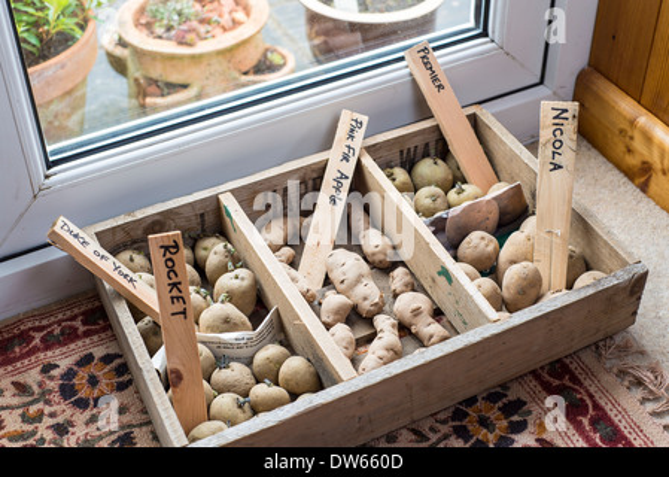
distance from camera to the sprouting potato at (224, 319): 1.3 m.
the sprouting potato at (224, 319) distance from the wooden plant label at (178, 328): 0.1 m.
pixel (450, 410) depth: 1.3 m.
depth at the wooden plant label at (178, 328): 1.2 m.
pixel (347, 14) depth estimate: 1.6 m.
